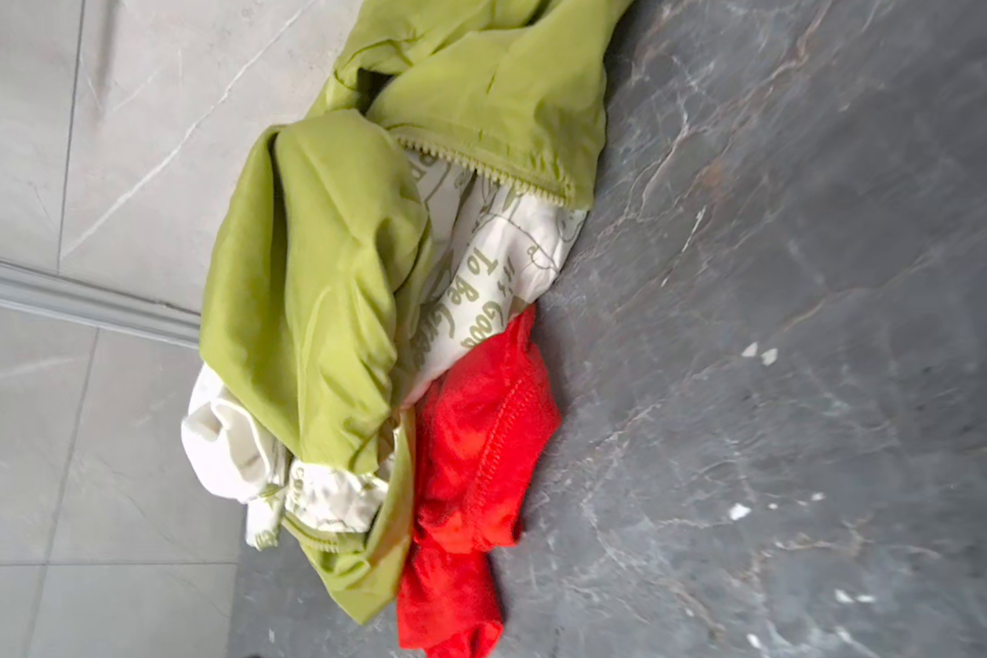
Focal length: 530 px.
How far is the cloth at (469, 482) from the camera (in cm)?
27.0
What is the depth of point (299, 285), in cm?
22.9
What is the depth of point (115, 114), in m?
0.407
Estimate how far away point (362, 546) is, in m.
0.275
